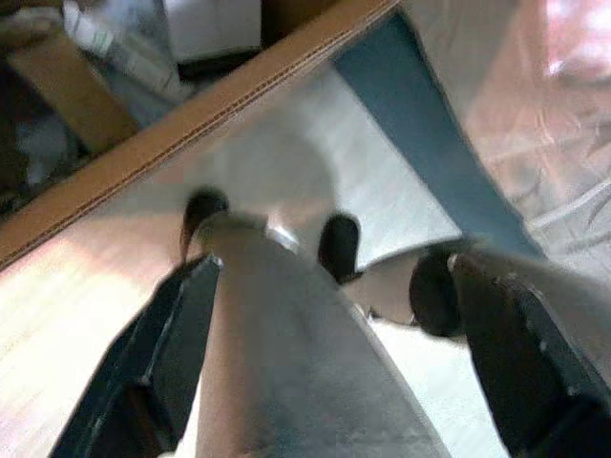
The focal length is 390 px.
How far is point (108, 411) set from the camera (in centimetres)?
6.2

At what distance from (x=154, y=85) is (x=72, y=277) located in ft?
1.03

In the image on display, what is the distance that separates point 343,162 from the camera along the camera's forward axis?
0.66m

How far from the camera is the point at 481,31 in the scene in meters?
0.39

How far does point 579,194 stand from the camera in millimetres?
418

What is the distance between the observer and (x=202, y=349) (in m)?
0.09

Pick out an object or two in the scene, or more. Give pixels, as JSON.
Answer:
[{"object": "cardboard box", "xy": [191, 125]}]

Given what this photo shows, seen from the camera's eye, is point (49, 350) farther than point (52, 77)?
Yes

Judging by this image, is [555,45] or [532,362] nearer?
[532,362]

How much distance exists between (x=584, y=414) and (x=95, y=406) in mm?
82

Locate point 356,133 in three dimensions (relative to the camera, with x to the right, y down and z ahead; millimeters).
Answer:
(80, -159, 657)

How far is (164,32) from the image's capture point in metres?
0.45

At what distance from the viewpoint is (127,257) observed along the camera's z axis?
58.3 cm

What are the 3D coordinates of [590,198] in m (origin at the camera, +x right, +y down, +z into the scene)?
(0.300, -0.030, 0.414)

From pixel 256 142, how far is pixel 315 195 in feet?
0.43

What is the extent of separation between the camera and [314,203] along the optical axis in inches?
25.95

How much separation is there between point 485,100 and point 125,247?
52.4cm

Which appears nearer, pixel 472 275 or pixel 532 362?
pixel 532 362
